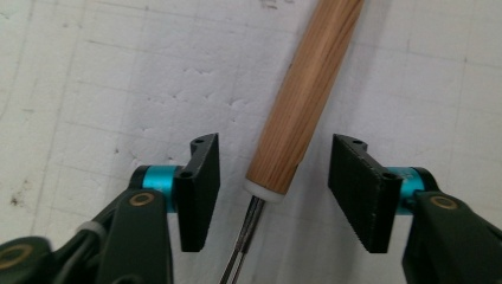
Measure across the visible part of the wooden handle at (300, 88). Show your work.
True size ~ 1.7 cm
Edge pixels: (283, 81), (325, 99)
Size in pixels = sqrt((325 - 283)**2 + (99 - 81)**2) = 46 px
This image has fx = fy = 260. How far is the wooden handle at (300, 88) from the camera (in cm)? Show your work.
Distance from the camera = focal length * true size / size in pixels = 260 * 1.7 / 46 = 9.6 cm
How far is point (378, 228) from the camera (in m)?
0.07
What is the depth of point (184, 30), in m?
0.12
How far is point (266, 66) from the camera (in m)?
0.11
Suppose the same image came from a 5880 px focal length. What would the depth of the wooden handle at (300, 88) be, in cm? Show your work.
Distance from the camera = focal length * true size / size in pixels = 5880 * 1.7 / 46 = 217.3 cm
